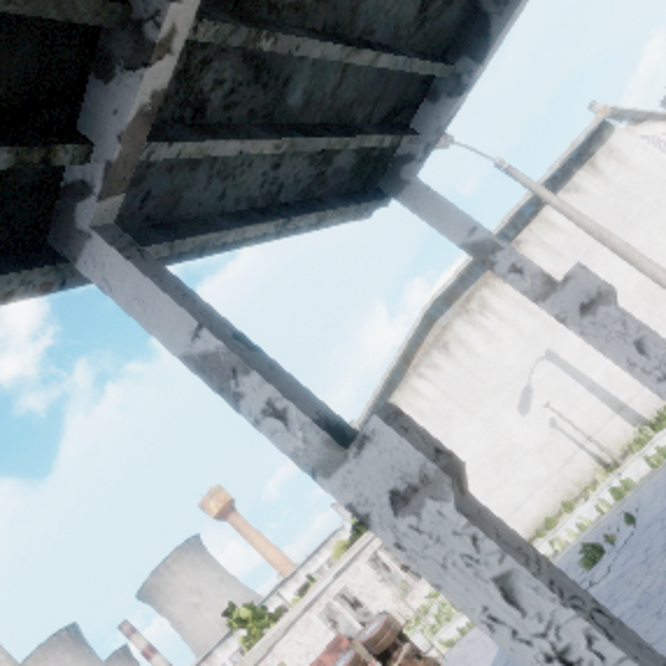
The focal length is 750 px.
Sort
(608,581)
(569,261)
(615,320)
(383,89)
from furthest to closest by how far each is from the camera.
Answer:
(569,261), (608,581), (615,320), (383,89)

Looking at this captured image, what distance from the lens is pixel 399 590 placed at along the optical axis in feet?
147

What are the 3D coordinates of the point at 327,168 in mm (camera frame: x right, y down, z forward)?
(-154, -2111, 10414)

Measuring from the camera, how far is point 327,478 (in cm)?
542

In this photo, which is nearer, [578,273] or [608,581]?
[578,273]

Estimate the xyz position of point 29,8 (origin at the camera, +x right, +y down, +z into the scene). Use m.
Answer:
(-1.85, -1.92, 4.56)

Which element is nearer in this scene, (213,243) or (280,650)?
(213,243)

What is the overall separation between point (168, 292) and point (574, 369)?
80.4 feet

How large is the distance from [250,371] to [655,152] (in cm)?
2364

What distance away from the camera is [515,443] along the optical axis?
29612 mm

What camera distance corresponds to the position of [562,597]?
4.86 m

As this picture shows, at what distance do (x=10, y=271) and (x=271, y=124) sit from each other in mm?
3713

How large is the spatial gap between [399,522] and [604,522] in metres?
19.2

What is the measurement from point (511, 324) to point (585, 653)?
24.6m

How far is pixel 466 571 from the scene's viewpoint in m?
5.08

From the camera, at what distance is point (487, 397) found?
2974cm

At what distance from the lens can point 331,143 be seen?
30.7 ft

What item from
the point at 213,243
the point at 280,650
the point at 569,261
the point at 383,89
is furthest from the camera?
the point at 280,650

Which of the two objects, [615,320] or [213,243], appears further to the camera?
[615,320]

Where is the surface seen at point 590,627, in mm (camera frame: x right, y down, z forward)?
(1609, 1896, 4782)

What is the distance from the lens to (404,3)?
955 cm

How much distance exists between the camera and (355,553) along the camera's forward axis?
44.3 m

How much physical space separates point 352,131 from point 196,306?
4.89 m
